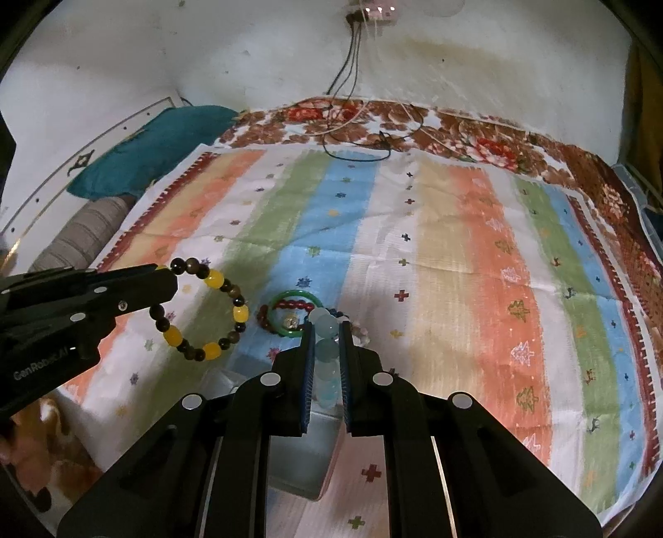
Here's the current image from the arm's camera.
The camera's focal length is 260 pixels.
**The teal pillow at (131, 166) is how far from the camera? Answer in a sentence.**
The picture puts the teal pillow at (131, 166) at a depth of 57.6 centimeters.

